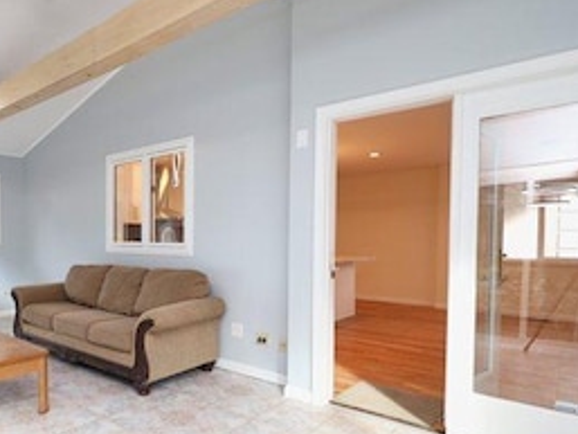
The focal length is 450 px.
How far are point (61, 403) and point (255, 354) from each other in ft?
5.02

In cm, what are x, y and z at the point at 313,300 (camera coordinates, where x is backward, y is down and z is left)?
(-307, 56, -7)

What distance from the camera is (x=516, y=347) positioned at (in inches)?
109

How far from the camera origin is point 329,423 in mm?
2786

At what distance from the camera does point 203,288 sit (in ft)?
11.9

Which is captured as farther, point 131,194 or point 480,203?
point 131,194

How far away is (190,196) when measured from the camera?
3970mm

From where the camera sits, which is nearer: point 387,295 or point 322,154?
point 322,154

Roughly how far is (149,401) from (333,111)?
7.33 ft

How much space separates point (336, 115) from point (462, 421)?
6.20ft

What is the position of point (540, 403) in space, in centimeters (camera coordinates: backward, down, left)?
(-266, 96, -114)

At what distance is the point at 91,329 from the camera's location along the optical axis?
3.17 metres

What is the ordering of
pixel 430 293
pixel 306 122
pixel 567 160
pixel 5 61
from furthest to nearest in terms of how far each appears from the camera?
1. pixel 430 293
2. pixel 5 61
3. pixel 306 122
4. pixel 567 160

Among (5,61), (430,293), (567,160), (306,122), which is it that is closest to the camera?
(567,160)

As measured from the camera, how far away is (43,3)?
3292 mm

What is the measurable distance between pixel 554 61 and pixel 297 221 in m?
1.46

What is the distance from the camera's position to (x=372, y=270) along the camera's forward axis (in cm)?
863

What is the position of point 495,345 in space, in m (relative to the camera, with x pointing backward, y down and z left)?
(-2.79, 0.71, -0.99)

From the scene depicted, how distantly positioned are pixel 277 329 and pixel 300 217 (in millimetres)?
917

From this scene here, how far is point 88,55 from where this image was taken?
112 inches

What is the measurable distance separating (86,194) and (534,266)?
416 centimetres

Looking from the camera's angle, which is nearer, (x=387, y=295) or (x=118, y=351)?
(x=118, y=351)

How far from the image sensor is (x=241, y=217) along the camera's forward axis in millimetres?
3708
